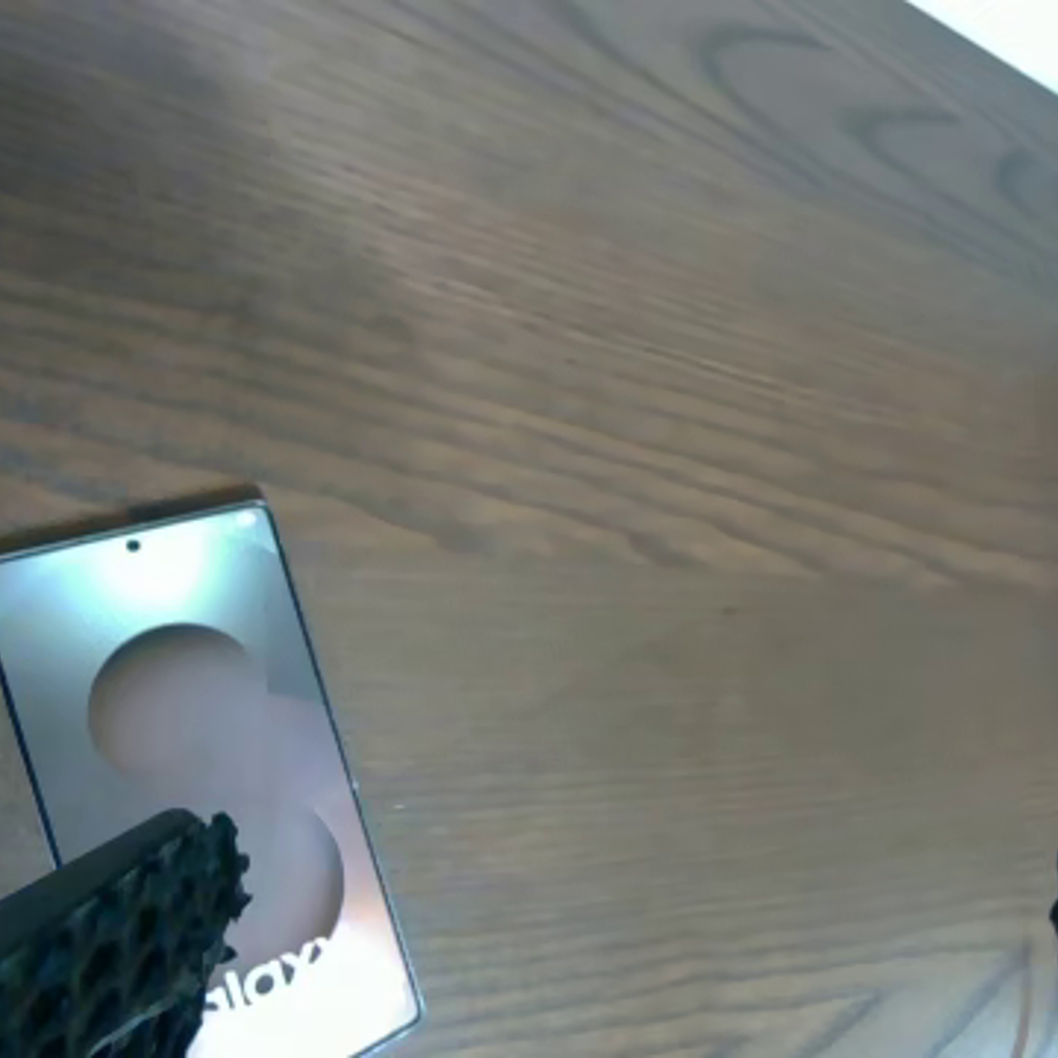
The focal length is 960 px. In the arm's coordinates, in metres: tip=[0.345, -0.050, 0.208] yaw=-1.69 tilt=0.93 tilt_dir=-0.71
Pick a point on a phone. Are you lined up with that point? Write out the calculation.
Phone: at (174, 706)
Where the gripper would land if lowered straight down: (179, 815)
Offset right in the image ~ -0.007 m
Offset up in the image ~ 0.029 m
Image right, in the arm's axes = (cos(yaw), sin(yaw)) = (cos(-1.69), sin(-1.69)) = (-0.119, -0.993)
Image up, in the arm's axes = (-sin(yaw), cos(yaw)) = (0.993, -0.119)
Move = offset right * image right + offset up * image up = -0.007 * (-0.119, -0.993) + 0.029 * (0.993, -0.119) = (0.030, 0.003) m
Target = tip + move = (0.345, -0.050) + (0.030, 0.003) = (0.375, -0.047) m
Distance to move = sqrt(0.030**2 + 0.003**2) = 0.030 m
Lined up (within 0.02 m)? 0.030 >= 0.02, so no
